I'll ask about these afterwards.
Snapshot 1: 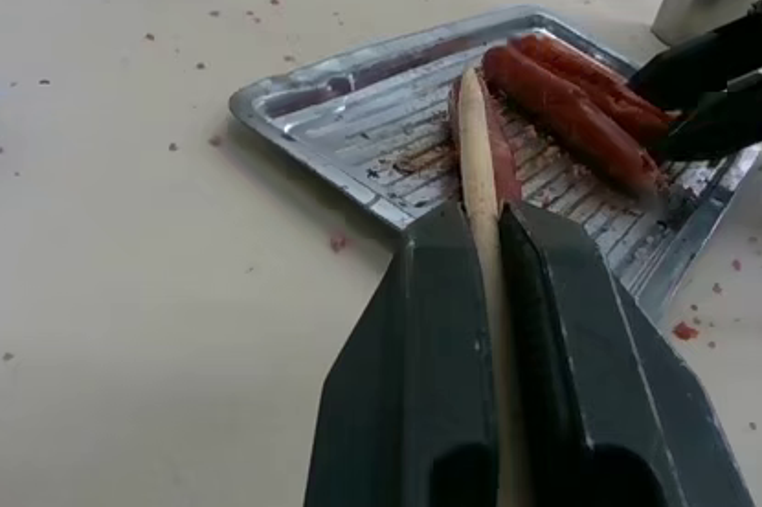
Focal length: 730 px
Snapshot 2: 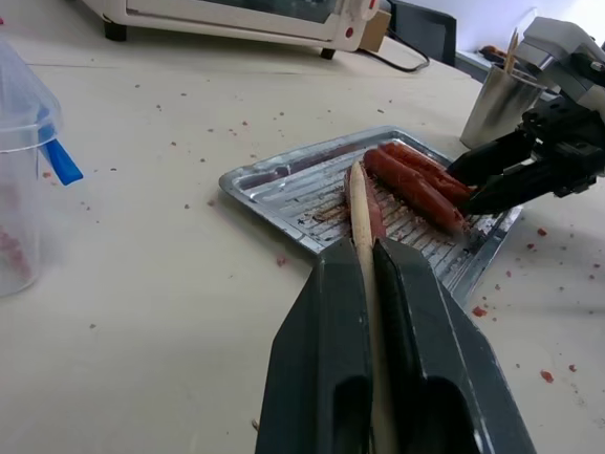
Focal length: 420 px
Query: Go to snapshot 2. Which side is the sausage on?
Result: right
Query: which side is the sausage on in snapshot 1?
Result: right
